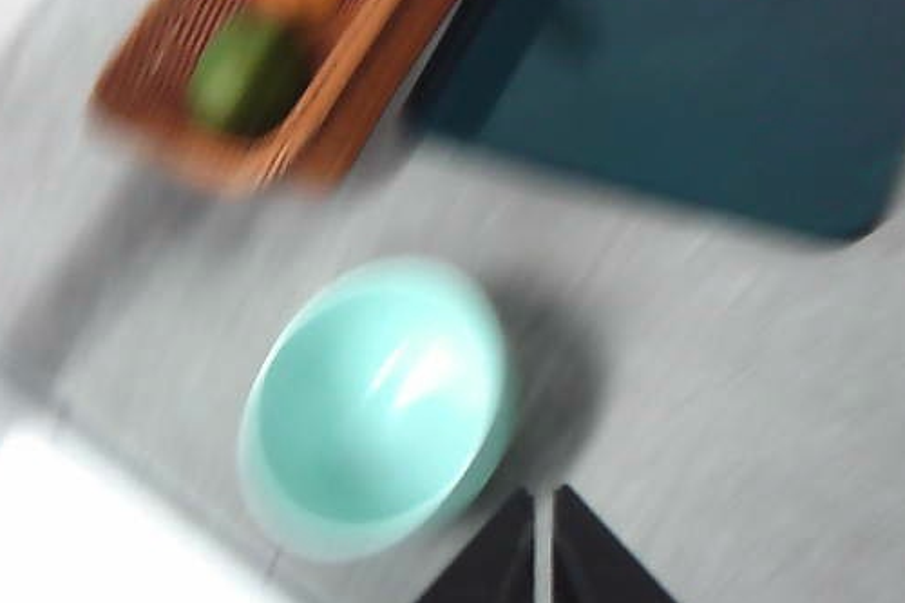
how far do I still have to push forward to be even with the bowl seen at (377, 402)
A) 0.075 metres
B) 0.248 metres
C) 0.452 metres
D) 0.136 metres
B
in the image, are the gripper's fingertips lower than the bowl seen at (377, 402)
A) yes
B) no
A
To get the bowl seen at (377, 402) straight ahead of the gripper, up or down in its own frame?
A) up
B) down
B
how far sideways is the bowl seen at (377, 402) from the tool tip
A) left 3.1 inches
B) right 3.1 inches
A
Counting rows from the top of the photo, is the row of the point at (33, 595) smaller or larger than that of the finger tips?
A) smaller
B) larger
B
